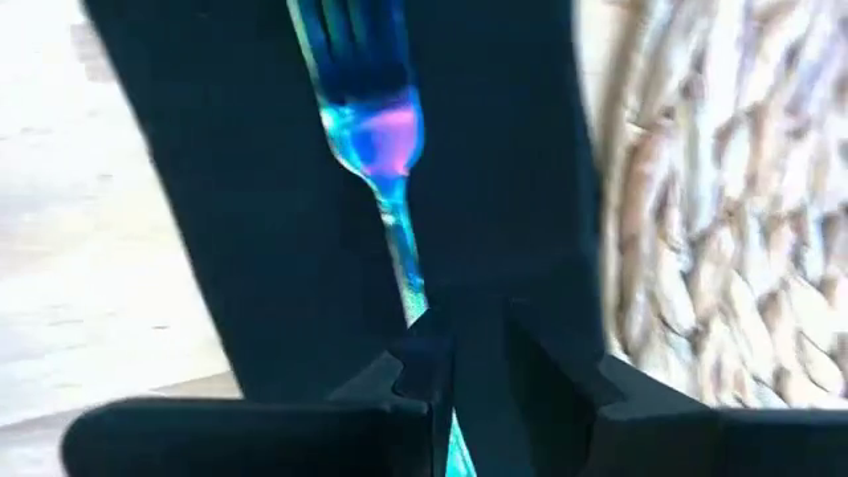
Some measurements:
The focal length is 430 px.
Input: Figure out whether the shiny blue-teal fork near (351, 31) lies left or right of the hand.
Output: Left
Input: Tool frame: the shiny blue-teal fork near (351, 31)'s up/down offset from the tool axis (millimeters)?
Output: Up 68 mm
